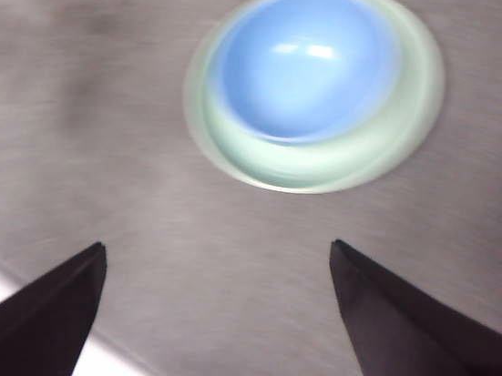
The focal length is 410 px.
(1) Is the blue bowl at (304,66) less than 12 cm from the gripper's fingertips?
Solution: No
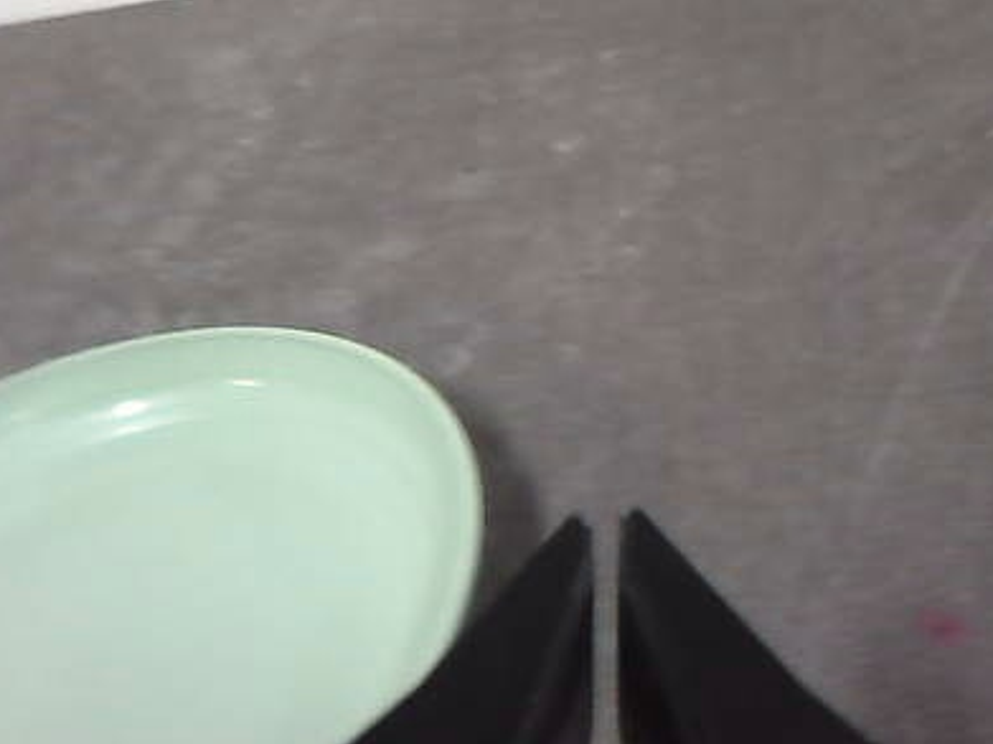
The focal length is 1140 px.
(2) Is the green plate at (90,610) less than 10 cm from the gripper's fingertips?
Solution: No
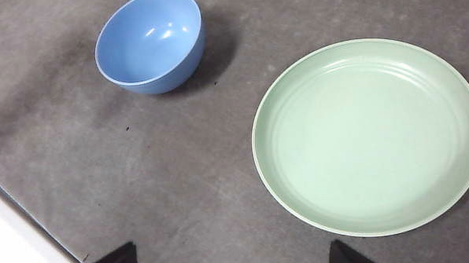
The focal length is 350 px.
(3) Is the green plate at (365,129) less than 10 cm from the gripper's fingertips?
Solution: No
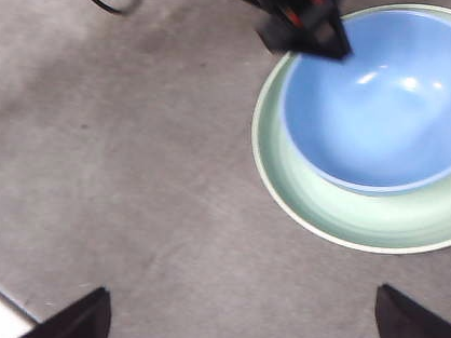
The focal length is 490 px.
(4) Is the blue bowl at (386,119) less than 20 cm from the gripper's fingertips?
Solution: No
